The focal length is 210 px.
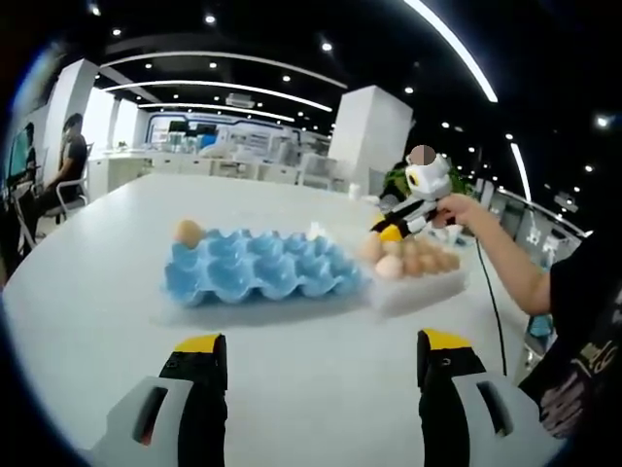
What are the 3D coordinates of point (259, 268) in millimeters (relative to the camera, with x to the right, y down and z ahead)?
(-63, 32, 213)

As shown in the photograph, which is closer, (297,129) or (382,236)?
(382,236)

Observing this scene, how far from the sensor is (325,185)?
10.225 ft

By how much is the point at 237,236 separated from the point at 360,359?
21.8 centimetres

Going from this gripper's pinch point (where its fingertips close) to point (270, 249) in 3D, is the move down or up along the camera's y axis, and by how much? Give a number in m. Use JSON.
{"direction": "up", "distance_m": 0.036}

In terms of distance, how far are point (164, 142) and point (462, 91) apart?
276.96 inches

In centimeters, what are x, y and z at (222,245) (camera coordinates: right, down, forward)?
(-11.9, 0.9, 23.8)

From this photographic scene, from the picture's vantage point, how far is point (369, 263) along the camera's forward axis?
0.29 meters

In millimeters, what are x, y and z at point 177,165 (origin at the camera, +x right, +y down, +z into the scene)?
(-1734, -893, 2008)

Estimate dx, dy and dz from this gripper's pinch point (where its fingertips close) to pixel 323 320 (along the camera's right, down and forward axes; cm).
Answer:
(0.8, 3.8, 8.5)

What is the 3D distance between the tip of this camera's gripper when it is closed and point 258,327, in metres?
0.08

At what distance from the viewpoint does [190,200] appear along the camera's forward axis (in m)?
0.48

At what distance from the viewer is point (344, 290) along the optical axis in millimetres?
242

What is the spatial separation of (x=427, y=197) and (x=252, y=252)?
304 mm

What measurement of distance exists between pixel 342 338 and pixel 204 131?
584.4cm

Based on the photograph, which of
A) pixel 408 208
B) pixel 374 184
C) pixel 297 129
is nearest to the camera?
pixel 408 208

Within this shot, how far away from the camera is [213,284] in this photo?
16.7 cm

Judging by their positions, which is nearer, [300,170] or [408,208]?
[408,208]

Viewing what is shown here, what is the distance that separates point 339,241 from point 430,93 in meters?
3.92

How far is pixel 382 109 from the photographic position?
3007 millimetres

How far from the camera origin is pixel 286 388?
0.12m

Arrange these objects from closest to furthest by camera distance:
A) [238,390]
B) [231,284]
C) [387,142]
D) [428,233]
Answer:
[238,390] → [231,284] → [428,233] → [387,142]

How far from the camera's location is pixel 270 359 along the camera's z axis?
14.8 centimetres

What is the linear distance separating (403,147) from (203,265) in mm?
4115

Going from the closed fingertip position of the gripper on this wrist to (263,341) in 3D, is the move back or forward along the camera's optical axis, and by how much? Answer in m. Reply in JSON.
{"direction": "forward", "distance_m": 0.041}

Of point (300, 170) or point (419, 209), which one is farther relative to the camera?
point (300, 170)

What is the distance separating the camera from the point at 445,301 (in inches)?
11.49
